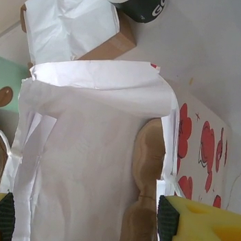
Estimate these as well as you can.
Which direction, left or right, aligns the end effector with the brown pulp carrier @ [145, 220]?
right
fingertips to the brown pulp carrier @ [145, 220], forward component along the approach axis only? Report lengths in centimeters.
18.2
